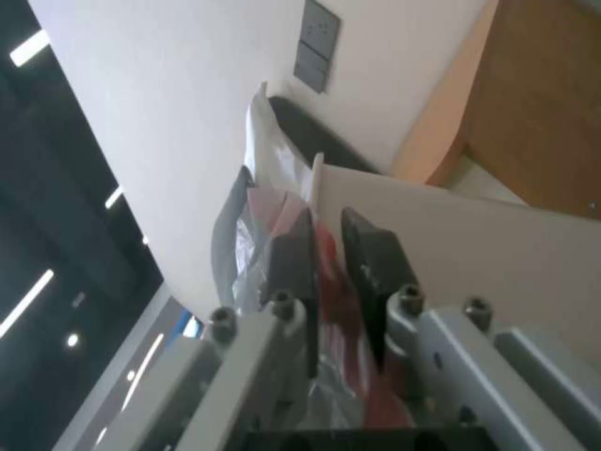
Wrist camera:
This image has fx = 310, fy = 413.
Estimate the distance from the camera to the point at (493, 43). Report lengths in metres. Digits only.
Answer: 0.386
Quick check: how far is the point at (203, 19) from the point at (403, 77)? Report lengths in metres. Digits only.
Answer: 0.595
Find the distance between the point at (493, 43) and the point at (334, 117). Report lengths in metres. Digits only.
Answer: 0.492
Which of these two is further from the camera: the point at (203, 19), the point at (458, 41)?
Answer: point at (203, 19)
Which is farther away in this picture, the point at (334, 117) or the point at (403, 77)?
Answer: point at (334, 117)
